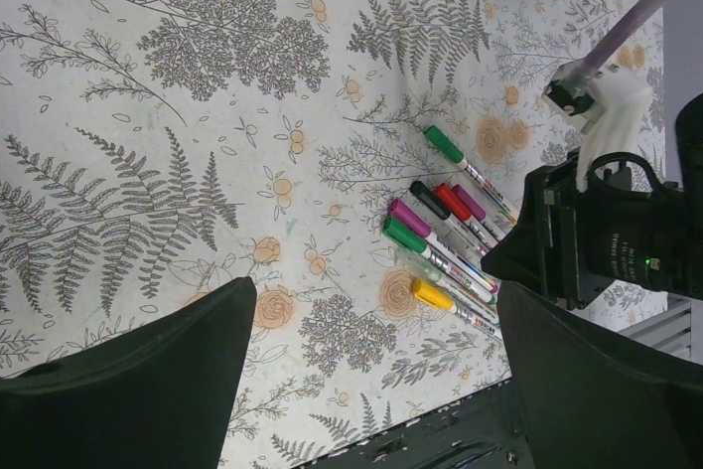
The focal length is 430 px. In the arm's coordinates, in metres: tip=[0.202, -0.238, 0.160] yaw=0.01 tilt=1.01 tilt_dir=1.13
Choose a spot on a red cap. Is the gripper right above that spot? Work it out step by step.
Red cap: pixel (445, 193)
Going straight down, the gripper lands at: (244, 262)
Gap right in the image ≈ 0.164 m
Gap up in the image ≈ 0.052 m
Image right, in the arm's axes = (cos(yaw), sin(yaw)) = (cos(0.01), sin(0.01)) = (1.000, 0.010)
Image up, in the arm's axes = (-sin(yaw), cos(yaw)) = (-0.010, 1.000)
Move = gap right × image right + gap up × image up = 0.164 × (1.000, 0.010) + 0.052 × (-0.010, 1.000) = (0.163, 0.054) m
Goal = tip + move = (0.202, -0.238) + (0.163, 0.054) = (0.365, -0.184) m
Distance to move = √(0.163² + 0.054²) = 0.172 m
Lined up (within 0.02 m)? 0.172 ≥ 0.02, so no
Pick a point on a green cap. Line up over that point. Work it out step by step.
Green cap: pixel (433, 133)
Going straight down, the gripper lands at: (244, 262)
Gap right in the image ≈ 0.153 m
Gap up in the image ≈ 0.101 m
Image right, in the arm's axes = (cos(yaw), sin(yaw)) = (cos(0.01), sin(0.01)) = (1.000, 0.010)
Image up, in the arm's axes = (-sin(yaw), cos(yaw)) = (-0.010, 1.000)
Move = gap right × image right + gap up × image up = 0.153 × (1.000, 0.010) + 0.101 × (-0.010, 1.000) = (0.152, 0.103) m
Goal = tip + move = (0.202, -0.238) + (0.152, 0.103) = (0.354, -0.135) m
Distance to move = √(0.152² + 0.103²) = 0.184 m
Lined up before the move (within 0.02 m)? 0.184 ≥ 0.02, so no
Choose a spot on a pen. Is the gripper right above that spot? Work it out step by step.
Pen: pixel (398, 210)
Going straight down, the gripper lands at: (244, 262)
Gap right in the image ≈ 0.115 m
Gap up in the image ≈ 0.037 m
Image right, in the arm's axes = (cos(yaw), sin(yaw)) = (cos(0.01), sin(0.01)) = (1.000, 0.010)
Image up, in the arm's axes = (-sin(yaw), cos(yaw)) = (-0.010, 1.000)
Move = gap right × image right + gap up × image up = 0.115 × (1.000, 0.010) + 0.037 × (-0.010, 1.000) = (0.115, 0.038) m
Goal = tip + move = (0.202, -0.238) + (0.115, 0.038) = (0.317, -0.200) m
Distance to move = √(0.115² + 0.038²) = 0.121 m
Lined up (within 0.02 m)? 0.121 ≥ 0.02, so no
